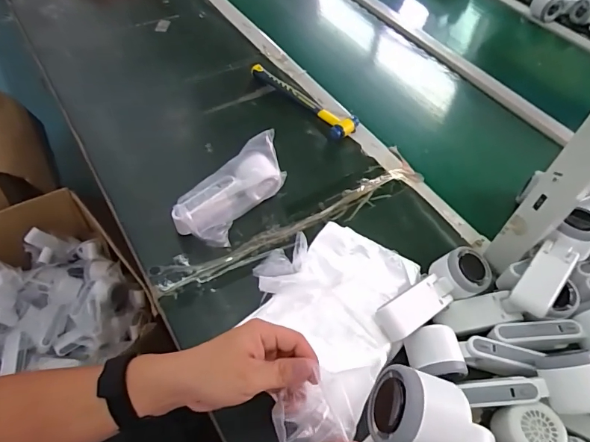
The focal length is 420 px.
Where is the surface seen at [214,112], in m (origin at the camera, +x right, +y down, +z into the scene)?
(-0.150, -0.203, 0.780)

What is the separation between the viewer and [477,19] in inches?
84.25

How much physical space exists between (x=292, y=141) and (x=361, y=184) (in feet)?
0.473

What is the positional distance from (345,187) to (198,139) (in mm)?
302

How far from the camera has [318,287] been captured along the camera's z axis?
0.478 meters

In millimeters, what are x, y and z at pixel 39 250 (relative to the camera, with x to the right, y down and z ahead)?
(-622, 72, 1017)

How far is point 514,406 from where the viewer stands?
16.76 inches

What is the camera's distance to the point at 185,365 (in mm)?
360

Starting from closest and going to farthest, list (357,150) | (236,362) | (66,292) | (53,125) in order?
(236,362) → (357,150) → (66,292) → (53,125)

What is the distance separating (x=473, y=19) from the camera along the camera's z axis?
2138 mm

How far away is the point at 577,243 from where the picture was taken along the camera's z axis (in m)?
0.508

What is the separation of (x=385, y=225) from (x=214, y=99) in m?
0.417

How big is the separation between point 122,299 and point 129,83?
46.4 centimetres

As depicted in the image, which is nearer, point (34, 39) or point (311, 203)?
point (311, 203)

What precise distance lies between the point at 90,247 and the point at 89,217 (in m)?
0.099

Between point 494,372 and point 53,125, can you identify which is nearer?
point 494,372

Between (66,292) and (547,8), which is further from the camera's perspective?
(547,8)

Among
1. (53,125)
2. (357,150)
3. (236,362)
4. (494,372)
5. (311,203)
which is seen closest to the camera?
(236,362)

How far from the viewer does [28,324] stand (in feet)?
2.934

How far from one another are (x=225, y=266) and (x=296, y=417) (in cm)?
24.0

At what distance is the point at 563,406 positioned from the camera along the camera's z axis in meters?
0.414

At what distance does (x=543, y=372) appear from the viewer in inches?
17.02

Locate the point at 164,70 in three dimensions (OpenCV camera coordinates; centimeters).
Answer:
(-26.2, -30.3, 84.1)
